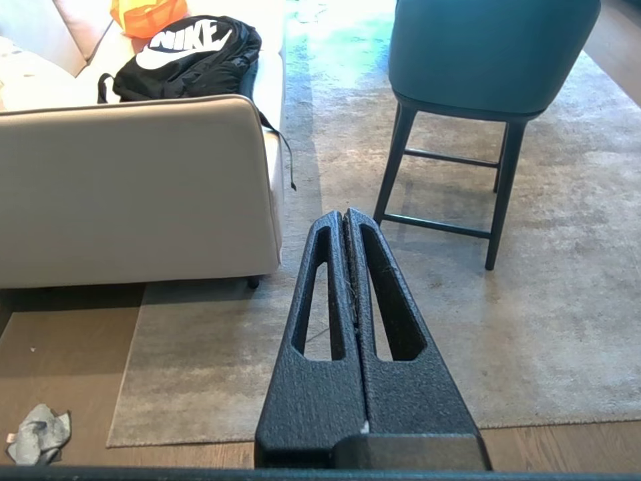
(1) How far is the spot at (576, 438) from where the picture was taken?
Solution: 1.028 m.
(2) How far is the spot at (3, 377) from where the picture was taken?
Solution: 1.142 m.
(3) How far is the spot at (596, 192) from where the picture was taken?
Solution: 1.541 m.
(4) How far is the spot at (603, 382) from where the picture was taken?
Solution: 1.107 m.
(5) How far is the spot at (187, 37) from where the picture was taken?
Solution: 1.242 m.
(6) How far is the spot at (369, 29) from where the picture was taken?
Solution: 2.410 m.
